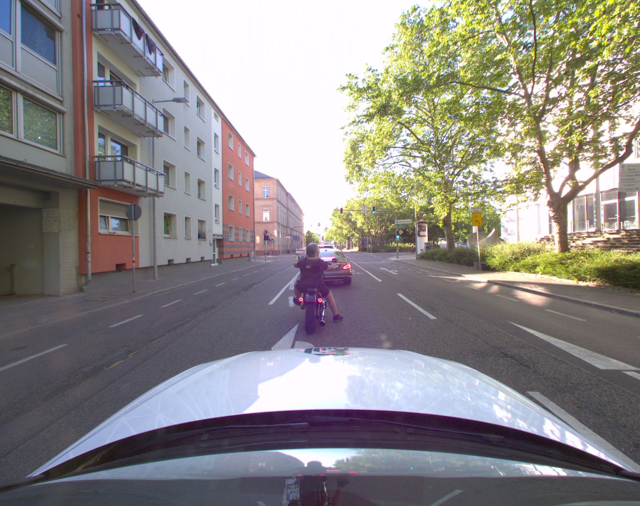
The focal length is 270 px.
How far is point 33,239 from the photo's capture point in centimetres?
917

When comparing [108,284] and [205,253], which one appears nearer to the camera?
[108,284]

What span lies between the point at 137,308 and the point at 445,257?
19207 mm

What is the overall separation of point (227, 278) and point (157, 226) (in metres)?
4.31

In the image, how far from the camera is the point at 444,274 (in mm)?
13998

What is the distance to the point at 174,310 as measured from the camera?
282 inches

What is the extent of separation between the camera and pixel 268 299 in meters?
8.06

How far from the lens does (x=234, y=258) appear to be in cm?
2533

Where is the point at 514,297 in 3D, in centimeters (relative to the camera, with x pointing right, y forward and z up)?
(562, 780, -127)

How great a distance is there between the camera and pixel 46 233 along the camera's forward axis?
9.00 meters

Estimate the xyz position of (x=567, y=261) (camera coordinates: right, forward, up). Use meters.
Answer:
(9.24, 10.02, -0.29)

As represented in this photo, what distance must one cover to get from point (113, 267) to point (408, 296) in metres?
11.3

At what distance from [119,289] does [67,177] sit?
4.24 meters

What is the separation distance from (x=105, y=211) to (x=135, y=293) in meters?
3.90

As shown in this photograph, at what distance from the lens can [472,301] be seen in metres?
7.34

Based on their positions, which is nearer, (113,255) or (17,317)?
(17,317)

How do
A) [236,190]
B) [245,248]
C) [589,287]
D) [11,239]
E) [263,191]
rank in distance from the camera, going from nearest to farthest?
[589,287], [11,239], [236,190], [245,248], [263,191]

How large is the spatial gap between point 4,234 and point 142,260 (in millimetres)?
4260

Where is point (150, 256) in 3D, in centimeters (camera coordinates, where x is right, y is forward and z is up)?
(-818, 1317, -13)

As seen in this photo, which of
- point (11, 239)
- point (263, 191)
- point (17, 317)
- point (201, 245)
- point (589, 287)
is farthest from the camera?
point (263, 191)

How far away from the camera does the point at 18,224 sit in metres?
9.17

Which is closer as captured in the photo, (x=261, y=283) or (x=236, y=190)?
(x=261, y=283)

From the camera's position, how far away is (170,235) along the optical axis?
15464 millimetres
